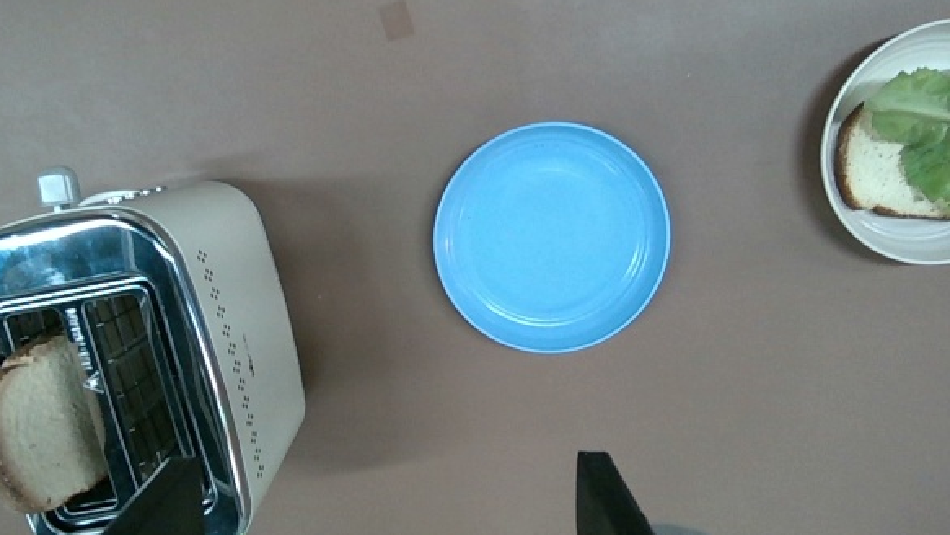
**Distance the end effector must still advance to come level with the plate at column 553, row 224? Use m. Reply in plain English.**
Along the gripper's pointing direction, the plate at column 553, row 224 lies ahead of the fingertips by 0.383 m.

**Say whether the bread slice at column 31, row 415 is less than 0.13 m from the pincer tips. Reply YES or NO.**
NO

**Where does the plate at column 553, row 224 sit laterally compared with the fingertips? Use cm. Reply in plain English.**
Lining my fingers up with the plate at column 553, row 224 takes a sideways move of 11.2 cm to the right.

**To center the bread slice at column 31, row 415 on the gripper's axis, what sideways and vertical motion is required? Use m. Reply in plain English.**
To line the gripper up with the bread slice at column 31, row 415 in its own frame, it should move 0.232 m to the left and 0.069 m down.

